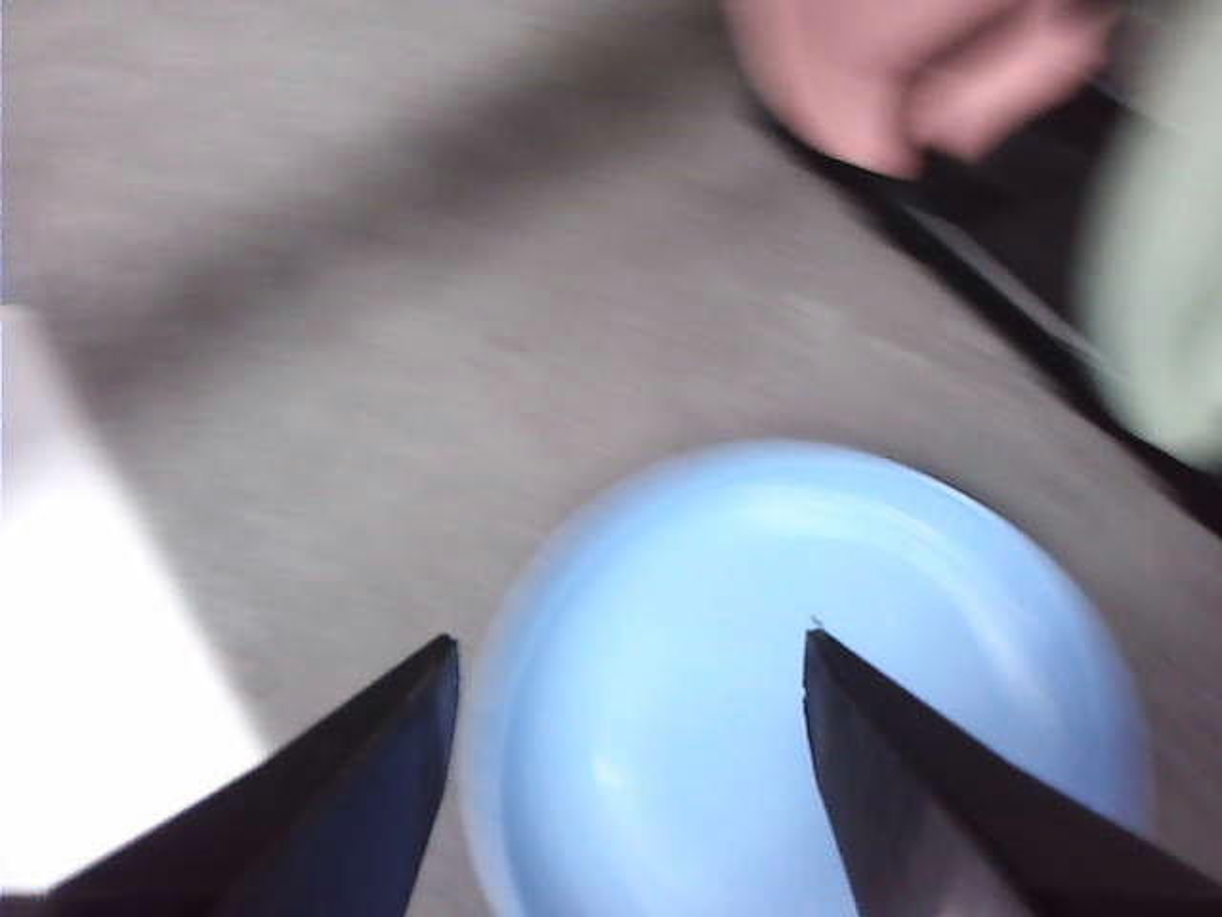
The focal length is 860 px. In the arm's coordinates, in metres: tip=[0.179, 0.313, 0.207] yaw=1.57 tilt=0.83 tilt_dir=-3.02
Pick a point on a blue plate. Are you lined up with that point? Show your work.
Blue plate: at (638, 782)
Where the gripper would land if it went straight down: (694, 782)
Gap right in the image ≈ -0.019 m
Gap up in the image ≈ 0.000 m
Image right, in the arm's axes = (cos(yaw), sin(yaw)) = (cos(1.57), sin(1.57)) = (0.001, 1.000)
Image up, in the arm's axes = (-sin(yaw), cos(yaw)) = (-1.000, 0.001)
Move = gap right × image right + gap up × image up = -0.019 × (0.001, 1.000) + 0.000 × (-1.000, 0.001) = (0.000, -0.019) m
Goal = tip + move = (0.179, 0.313) + (0.000, -0.019) = (0.179, 0.294) m
Length of the move = √(0.000² + (-0.019)²) = 0.019 m
Lined up (within 0.02 m)? 0.019 < 0.02, so yes
